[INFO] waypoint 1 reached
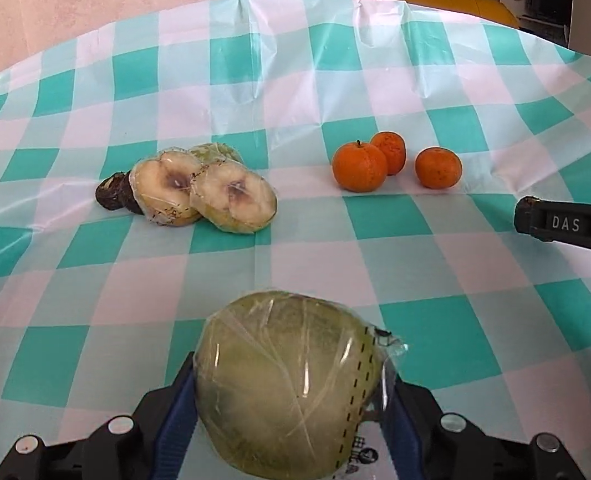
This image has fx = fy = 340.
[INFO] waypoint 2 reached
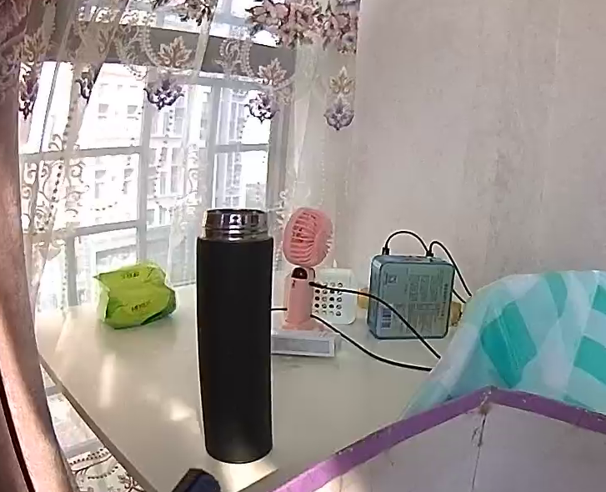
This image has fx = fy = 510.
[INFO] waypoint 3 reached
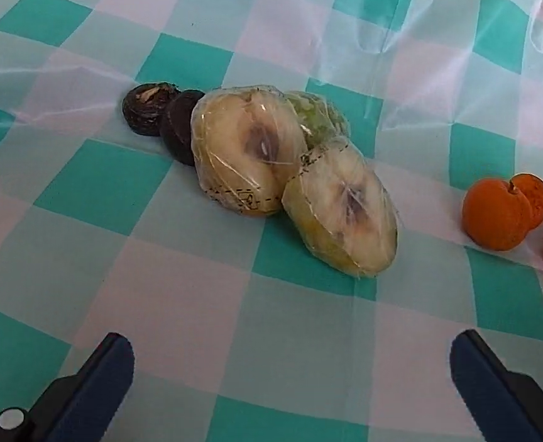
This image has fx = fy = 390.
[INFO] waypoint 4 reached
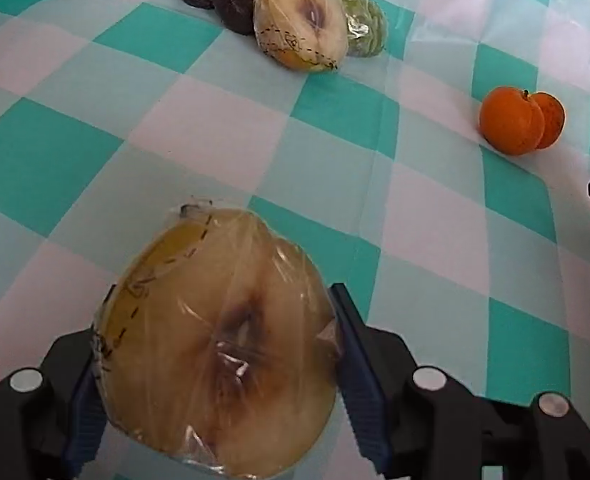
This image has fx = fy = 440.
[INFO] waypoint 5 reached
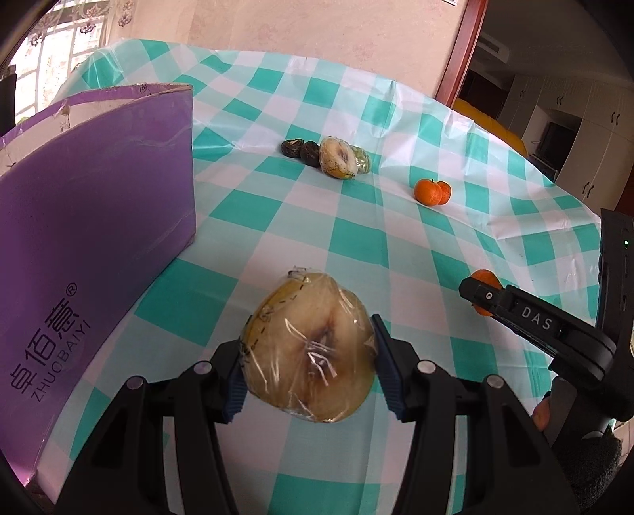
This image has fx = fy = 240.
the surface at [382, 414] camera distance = 12.0cm
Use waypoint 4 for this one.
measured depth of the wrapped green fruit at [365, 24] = 25.3cm
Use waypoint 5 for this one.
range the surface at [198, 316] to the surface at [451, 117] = 52.6cm
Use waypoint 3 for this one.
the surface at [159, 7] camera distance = 25.3cm
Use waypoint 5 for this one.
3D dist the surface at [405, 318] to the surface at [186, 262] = 17.2cm
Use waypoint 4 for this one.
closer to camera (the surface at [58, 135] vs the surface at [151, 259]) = the surface at [151, 259]
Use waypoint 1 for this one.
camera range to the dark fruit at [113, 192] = 26.9cm
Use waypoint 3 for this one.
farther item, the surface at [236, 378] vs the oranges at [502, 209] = the oranges at [502, 209]
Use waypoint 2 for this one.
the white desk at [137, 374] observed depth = 62.9cm
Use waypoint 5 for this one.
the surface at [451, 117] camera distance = 37.2cm
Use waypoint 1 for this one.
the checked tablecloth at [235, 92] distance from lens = 33.6cm
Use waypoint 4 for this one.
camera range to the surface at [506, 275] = 19.7cm
